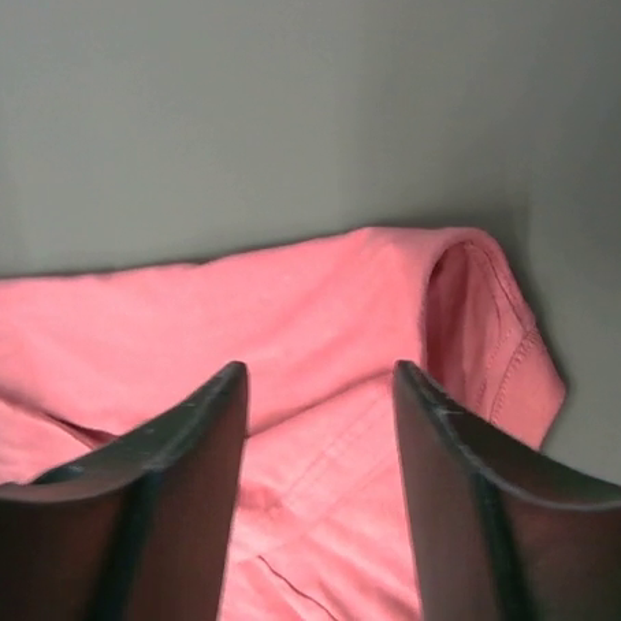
### left or right of the gripper, the hemmed sleeve @ (498, 335)?
Right

### After a 0.6 inches push forward along its pointing axis, is the end effector still shy of the hemmed sleeve @ (498, 335)? Answer yes or no.
Yes

